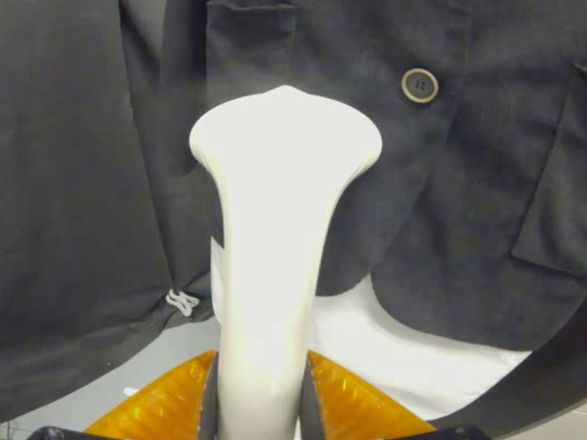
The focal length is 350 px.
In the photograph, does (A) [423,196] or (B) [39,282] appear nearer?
(A) [423,196]

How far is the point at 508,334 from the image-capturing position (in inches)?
8.43

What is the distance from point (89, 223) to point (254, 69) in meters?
0.885

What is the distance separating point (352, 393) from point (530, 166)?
17.0 cm

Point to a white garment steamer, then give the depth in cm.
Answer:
(270, 254), 13.4 cm

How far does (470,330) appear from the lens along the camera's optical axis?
0.743 feet

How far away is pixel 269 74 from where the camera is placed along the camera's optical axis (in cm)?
21.8

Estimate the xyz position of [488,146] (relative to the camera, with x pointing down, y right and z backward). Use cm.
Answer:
(-4.8, 11.6, -17.8)

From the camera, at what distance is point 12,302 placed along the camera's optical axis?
0.748 meters

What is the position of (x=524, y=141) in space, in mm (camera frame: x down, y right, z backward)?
(-51, 135, -165)

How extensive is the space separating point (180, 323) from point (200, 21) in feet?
4.009

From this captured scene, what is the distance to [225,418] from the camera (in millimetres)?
105

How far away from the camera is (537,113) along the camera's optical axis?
0.502 ft

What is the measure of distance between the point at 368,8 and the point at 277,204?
15.1 centimetres

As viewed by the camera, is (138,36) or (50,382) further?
(50,382)

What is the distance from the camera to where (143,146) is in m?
0.927

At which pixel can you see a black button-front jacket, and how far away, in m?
(429, 103), 0.182 m

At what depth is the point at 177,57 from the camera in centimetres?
27.0

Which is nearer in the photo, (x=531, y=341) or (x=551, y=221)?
(x=551, y=221)
